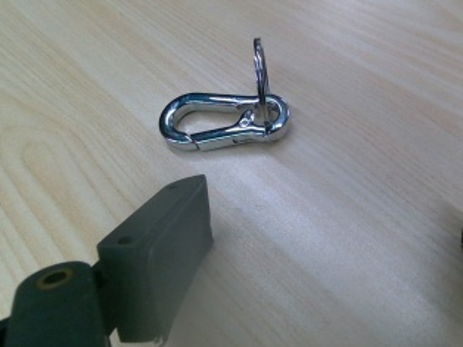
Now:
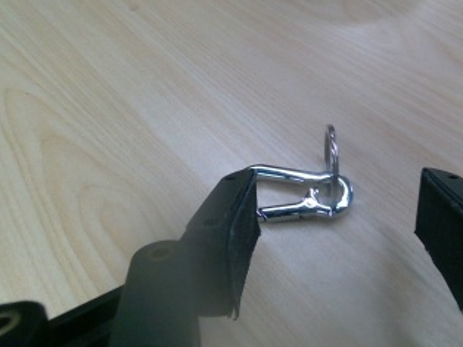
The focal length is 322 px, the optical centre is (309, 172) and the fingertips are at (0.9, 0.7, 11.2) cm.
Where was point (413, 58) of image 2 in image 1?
out of view
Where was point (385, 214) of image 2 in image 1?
[327, 137]
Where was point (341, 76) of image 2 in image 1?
[286, 9]
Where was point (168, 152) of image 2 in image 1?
[100, 90]
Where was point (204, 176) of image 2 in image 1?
[136, 110]
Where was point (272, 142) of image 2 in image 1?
[210, 75]
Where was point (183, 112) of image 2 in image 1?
[117, 52]
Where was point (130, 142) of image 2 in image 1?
[59, 83]
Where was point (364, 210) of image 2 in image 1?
[305, 133]
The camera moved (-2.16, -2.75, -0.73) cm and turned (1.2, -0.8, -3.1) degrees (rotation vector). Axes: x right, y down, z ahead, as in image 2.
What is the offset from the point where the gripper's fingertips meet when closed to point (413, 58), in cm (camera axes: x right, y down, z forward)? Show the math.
In image 1: out of view, so can't triangulate
Depth ~ 17.6 cm
Right of the camera = (x - centre x) * depth / focal length = (413 - 309) * 17.6 / 322 = 5.7 cm
Down from the camera = (y - centre y) * depth / focal length = (58 - 172) * 17.6 / 322 = -6.2 cm
From the fingertips = (right, down, depth) - fingertips = (5.7, -6.2, 17.6) - (0.9, 0.7, 11.2) = (4.8, -6.9, 6.4) cm
Between the fingers? no
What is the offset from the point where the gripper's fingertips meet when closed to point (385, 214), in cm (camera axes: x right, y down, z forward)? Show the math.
In image 1: (327, 137)
Lens distortion: small
With the camera's turn undone = (327, 137) rotated by (-1.2, 0.8, 3.1) degrees = (333, 145)
Parallax in y = 145 - 214 = -69 px
Pixels from centre = 145 - 172 = -27 px
Depth = (focal length * move down - pixels from centre * move ahead) / parallax = (322 * (-2.75) - (-27) * (-0.73)) / (-69) = (-885.5 - 19.71) / (-69) = -905.21 / (-69) = 13.1 cm
Right of the camera = (x - centre x) * depth / focal length = (385 - 309) * 13.1 / 322 = 3.1 cm
Down from the camera = (y - centre y) * depth / focal length = (214 - 172) * 13.1 / 322 = 1.7 cm
From the fingertips = (right, down, depth) - fingertips = (3.1, 1.7, 13.1) - (0.9, 0.7, 11.2) = (2.2, 1.0, 1.9) cm
Between the fingers? maybe
